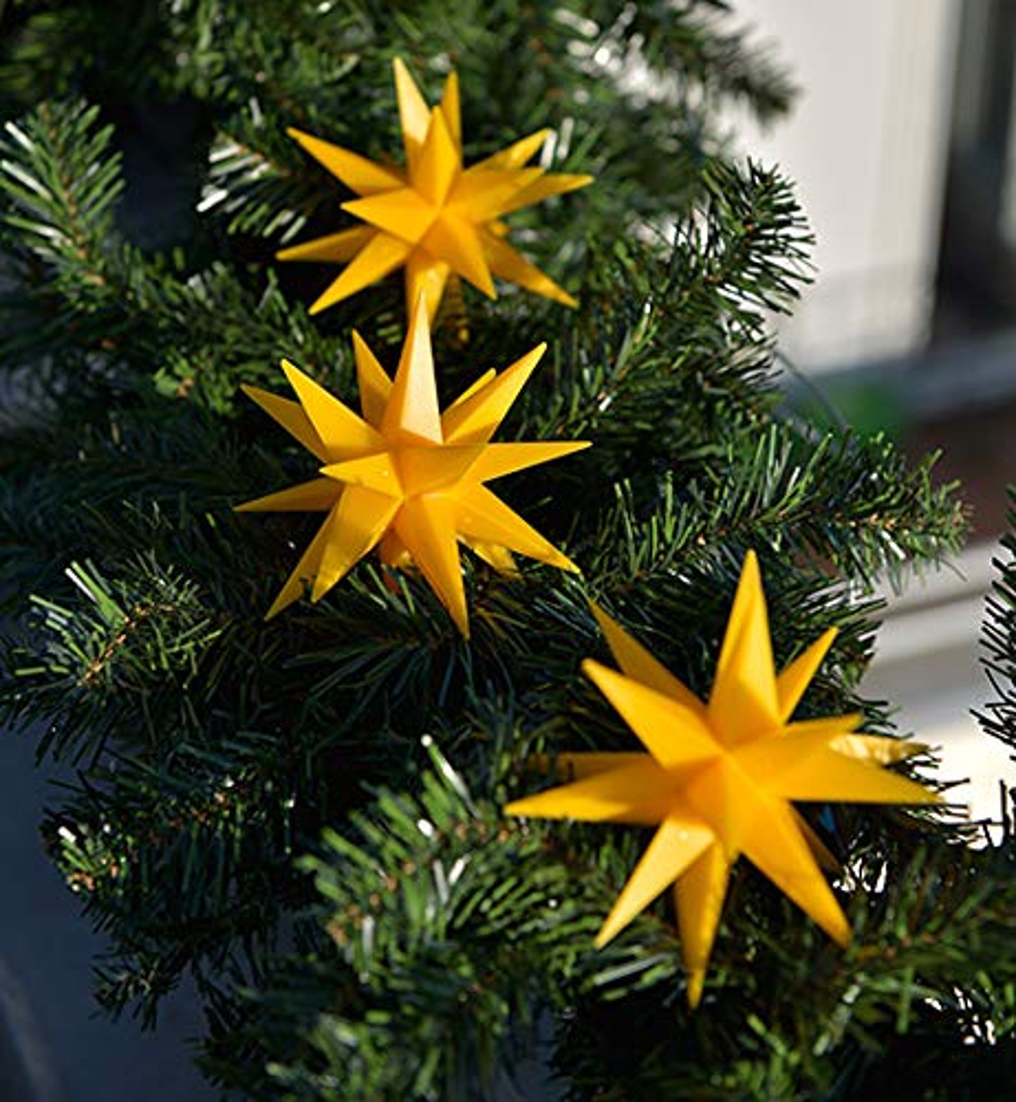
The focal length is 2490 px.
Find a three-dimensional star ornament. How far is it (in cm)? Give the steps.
Position in the image: (721, 779)
Edge pixels: (598, 946), (831, 633)
Apparent size = √((831 - 598)² + (946 - 633)²) = 390 px
Real size ≈ 10.0 cm
Depth = focal length × real size / apparent size = 2490 × 10.0 / 390 = 63.8 cm
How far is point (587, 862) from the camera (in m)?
0.638
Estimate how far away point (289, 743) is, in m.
0.723
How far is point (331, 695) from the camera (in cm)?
73.9
